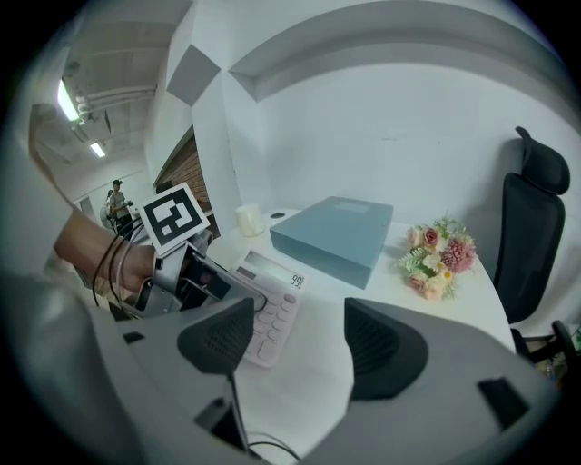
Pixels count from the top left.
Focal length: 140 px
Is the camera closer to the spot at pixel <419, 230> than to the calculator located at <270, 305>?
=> No
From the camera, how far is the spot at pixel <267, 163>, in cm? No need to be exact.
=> Approximately 68 cm
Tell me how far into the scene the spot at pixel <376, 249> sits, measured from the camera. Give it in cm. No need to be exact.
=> Approximately 23 cm
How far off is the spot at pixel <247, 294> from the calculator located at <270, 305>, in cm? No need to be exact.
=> Approximately 4 cm
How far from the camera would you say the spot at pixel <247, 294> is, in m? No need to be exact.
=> Approximately 0.15 m
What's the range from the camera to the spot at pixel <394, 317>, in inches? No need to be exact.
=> Approximately 2 in
